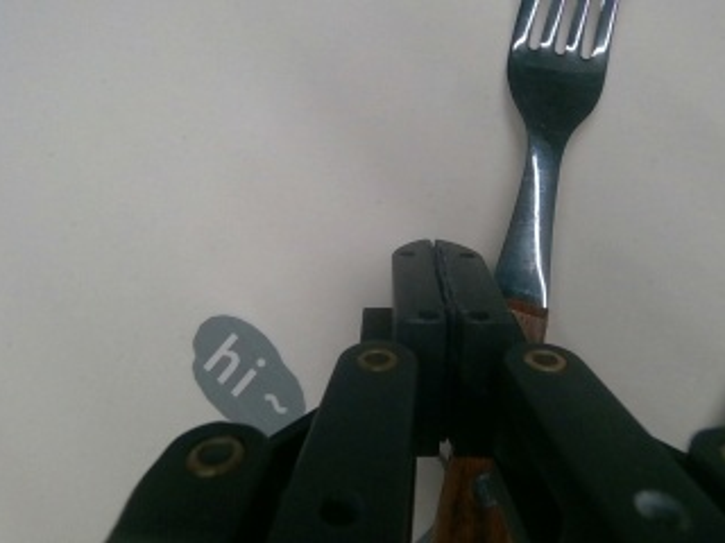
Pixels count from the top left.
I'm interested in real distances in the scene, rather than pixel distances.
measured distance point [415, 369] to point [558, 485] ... 2 cm
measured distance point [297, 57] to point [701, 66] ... 10 cm
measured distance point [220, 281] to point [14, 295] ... 5 cm
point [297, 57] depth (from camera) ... 13 cm
